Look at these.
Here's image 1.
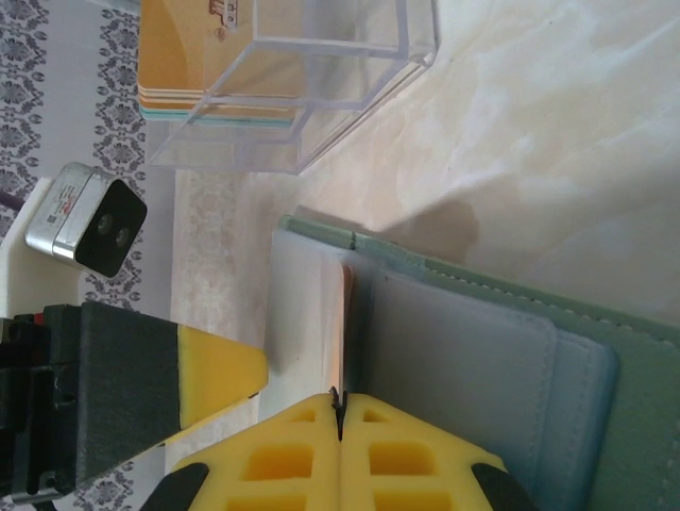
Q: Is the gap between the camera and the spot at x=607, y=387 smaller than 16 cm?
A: yes
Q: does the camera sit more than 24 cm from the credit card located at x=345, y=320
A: no
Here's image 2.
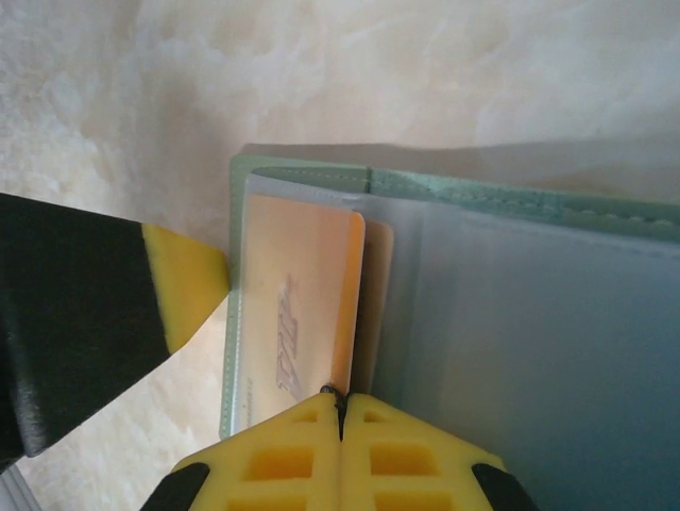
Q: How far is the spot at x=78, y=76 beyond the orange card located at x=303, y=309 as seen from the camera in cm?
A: 11.5 cm
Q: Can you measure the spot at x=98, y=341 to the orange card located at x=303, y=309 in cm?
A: 4.9 cm
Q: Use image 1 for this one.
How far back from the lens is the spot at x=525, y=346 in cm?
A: 7.8 cm
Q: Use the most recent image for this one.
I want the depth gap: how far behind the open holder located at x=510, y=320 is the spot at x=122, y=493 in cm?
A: 14.9 cm
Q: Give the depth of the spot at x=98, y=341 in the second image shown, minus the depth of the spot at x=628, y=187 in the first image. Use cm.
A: 2.8 cm
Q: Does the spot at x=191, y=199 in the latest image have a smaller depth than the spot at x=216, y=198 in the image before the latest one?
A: yes
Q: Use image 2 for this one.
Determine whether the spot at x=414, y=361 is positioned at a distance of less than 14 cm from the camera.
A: yes
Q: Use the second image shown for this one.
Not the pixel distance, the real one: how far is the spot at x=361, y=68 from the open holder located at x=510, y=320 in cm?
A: 6.9 cm
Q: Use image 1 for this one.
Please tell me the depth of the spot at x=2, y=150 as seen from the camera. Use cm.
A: 53.9 cm
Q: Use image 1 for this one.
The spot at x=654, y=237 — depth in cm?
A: 6.6 cm
